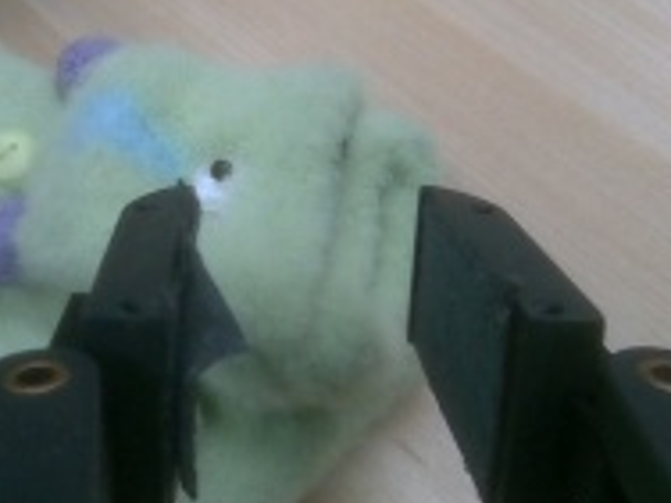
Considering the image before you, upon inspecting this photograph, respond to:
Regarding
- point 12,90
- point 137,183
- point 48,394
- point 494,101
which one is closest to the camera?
point 48,394

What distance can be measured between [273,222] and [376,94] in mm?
103

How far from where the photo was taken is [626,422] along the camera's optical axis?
2.56 inches

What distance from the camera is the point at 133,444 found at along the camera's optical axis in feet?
0.22

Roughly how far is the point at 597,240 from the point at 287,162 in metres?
0.10

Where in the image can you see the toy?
[280,233]

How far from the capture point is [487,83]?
206 mm

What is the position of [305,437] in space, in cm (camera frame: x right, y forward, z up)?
(-0.5, 12.8, -3.0)

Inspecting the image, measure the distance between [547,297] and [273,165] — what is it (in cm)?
5.4

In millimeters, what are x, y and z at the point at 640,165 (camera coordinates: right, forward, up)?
(72, 194, 21)

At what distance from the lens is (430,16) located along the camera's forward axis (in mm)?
217

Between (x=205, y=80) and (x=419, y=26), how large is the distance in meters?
0.10

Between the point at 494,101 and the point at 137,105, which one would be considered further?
the point at 494,101

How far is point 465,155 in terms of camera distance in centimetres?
19.5

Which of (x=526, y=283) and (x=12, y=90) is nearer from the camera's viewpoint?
(x=526, y=283)

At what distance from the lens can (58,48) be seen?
0.21 meters

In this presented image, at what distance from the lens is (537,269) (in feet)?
0.26

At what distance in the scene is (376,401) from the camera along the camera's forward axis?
0.501ft
